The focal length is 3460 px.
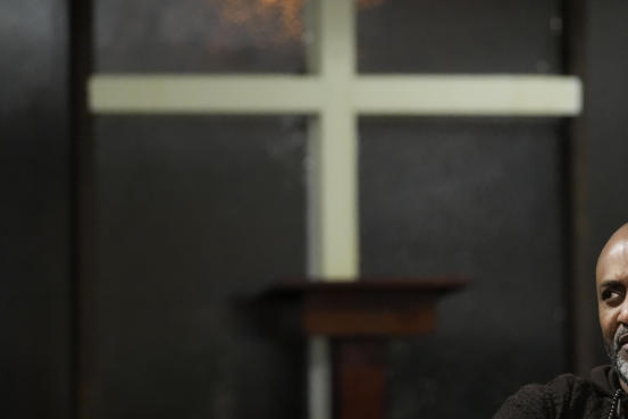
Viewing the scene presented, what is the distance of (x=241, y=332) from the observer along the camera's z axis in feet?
28.8

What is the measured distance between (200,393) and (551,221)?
106 cm

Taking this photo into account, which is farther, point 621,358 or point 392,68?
point 392,68

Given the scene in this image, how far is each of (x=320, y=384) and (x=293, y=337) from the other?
143 millimetres

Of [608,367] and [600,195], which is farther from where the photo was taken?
[600,195]

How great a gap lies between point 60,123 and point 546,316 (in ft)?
4.55

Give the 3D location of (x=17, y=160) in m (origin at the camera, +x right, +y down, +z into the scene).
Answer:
(-0.74, -0.12, 8.64)

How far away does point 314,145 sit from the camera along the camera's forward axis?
888 cm

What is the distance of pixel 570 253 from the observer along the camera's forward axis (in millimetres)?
9013

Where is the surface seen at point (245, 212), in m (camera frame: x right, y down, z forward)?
(-0.17, 0.01, 8.83)

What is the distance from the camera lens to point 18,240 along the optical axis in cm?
862

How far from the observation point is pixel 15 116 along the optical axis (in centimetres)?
863

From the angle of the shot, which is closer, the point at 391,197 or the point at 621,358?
the point at 621,358

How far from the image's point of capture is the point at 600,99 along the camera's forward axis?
904 cm

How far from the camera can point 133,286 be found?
8719 millimetres

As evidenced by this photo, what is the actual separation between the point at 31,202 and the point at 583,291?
1.45 m

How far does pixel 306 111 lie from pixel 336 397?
0.85m

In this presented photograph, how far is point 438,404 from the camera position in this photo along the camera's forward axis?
29.3 feet

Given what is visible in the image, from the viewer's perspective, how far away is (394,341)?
896cm

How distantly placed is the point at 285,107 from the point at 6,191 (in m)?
0.74

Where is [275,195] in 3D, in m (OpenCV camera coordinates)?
(-0.10, -0.03, 8.86)
